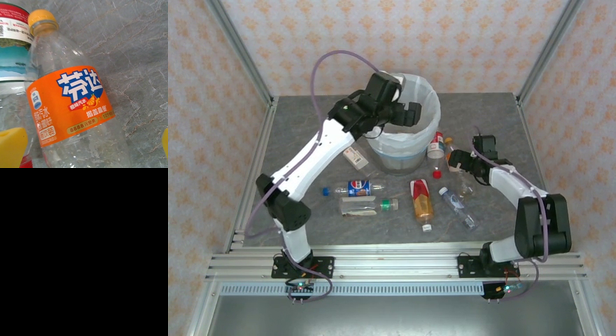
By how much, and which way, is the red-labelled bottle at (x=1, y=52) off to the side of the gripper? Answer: 9.5 cm left
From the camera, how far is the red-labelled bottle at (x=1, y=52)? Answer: 13.9 cm
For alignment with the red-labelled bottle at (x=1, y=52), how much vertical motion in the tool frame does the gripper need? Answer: 4.0 cm up
